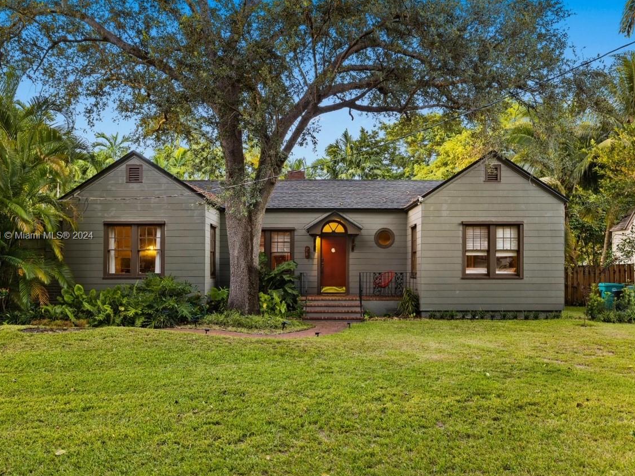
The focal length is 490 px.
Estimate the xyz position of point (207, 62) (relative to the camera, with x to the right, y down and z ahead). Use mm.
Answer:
(-2262, -3611, 10023)

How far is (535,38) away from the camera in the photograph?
33.1 ft

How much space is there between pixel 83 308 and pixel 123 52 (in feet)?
19.9

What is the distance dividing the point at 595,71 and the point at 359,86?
5082 millimetres

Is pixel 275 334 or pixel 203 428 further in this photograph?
pixel 275 334

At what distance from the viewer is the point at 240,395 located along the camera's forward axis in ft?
18.8

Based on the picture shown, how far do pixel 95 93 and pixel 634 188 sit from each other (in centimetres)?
1536

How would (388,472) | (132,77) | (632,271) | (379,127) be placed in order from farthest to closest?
(632,271) > (379,127) > (132,77) > (388,472)

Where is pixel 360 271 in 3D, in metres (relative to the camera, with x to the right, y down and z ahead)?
(1.34, 1.02, 15.12)

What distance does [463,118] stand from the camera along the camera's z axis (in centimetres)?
1165

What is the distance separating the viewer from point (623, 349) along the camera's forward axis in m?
8.59

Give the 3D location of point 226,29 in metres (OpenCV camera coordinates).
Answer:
(-1.91, -4.38, 10.25)

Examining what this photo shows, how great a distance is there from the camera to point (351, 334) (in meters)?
10.1

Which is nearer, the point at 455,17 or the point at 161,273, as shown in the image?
the point at 455,17

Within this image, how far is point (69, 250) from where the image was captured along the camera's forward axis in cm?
1306

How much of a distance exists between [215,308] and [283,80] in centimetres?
616

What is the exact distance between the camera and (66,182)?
1273 cm

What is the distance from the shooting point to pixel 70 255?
13056 millimetres

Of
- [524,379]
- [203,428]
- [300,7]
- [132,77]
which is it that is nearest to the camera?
[203,428]

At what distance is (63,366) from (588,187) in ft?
76.6

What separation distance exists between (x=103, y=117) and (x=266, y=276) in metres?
6.00

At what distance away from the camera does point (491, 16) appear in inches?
392
